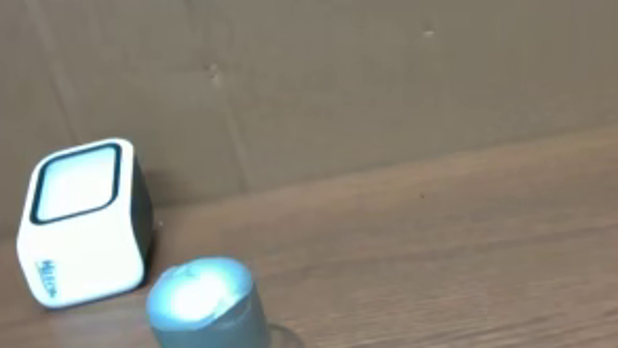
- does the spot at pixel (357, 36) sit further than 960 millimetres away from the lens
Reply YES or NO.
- NO
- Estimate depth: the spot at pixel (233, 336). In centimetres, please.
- Approximately 18.5 centimetres.
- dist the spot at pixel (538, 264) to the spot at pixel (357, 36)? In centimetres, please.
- Straight line: 25.8 centimetres.
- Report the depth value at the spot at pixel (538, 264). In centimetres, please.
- I'd say 43.8 centimetres.
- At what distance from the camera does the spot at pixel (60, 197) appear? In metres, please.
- Around 0.558 metres.
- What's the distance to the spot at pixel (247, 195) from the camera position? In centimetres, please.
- Roughly 65.5 centimetres from the viewpoint.
